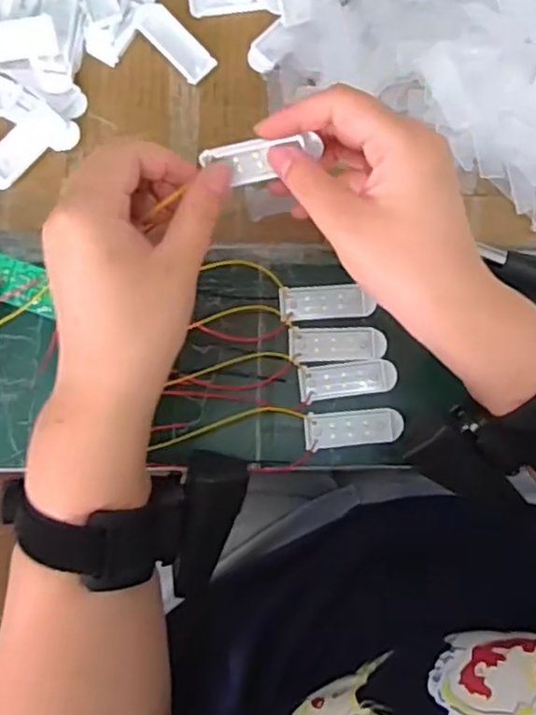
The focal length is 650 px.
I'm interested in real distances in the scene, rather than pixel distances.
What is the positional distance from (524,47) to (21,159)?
1.009 ft

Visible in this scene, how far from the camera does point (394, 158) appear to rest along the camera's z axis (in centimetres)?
27.1

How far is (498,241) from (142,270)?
23.8 cm

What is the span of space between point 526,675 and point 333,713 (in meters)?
0.078

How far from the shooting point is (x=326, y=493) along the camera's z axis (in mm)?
524

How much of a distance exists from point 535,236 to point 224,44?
0.234 meters

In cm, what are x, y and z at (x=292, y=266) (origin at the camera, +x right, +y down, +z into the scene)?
(1.8, -5.8, 40.7)

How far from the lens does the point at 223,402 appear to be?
397 mm

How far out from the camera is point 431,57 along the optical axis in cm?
35.9

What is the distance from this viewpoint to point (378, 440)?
377mm

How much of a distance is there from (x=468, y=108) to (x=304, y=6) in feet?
0.402

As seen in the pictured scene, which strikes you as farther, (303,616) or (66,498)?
(303,616)

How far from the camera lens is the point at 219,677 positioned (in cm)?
42.1

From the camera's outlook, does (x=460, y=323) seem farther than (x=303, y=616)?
No

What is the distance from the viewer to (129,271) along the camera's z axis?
0.284 metres

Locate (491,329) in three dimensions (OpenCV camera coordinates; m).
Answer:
(0.101, -0.013, 0.282)

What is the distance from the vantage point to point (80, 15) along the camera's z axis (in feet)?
1.327

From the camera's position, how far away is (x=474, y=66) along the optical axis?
0.358 meters

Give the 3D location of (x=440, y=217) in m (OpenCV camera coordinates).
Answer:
(0.076, -0.062, 0.275)

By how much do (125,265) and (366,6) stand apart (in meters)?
0.237

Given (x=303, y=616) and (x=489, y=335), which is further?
(x=303, y=616)
